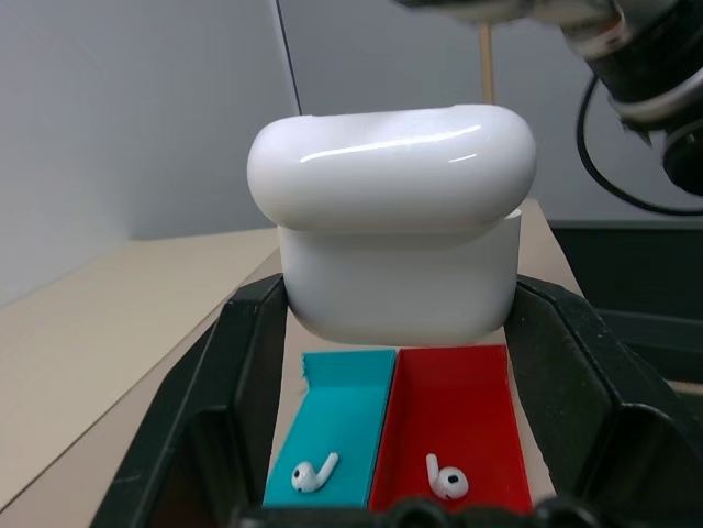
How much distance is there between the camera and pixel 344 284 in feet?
0.292

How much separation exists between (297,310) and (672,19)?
9.22 inches

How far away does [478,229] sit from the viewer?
0.263ft

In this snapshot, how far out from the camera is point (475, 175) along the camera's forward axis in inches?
2.75

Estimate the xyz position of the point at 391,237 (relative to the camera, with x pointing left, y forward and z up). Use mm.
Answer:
(-8, 83, 6)

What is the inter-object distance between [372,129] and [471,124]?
0.65 inches

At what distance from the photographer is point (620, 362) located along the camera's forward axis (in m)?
0.063

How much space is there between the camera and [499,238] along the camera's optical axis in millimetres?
82

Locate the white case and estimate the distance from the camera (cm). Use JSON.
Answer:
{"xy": [394, 219], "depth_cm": 7.5}

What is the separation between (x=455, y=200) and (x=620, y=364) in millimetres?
35

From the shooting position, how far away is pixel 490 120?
71 mm

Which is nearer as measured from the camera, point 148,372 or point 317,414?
point 317,414

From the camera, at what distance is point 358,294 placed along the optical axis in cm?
8.9

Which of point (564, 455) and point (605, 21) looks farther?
point (605, 21)

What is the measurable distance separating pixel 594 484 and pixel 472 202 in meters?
0.047

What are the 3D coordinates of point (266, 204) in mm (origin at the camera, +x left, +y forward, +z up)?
(15, 79, 11)

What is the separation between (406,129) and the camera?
73 millimetres

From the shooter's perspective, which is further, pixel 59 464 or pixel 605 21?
pixel 59 464
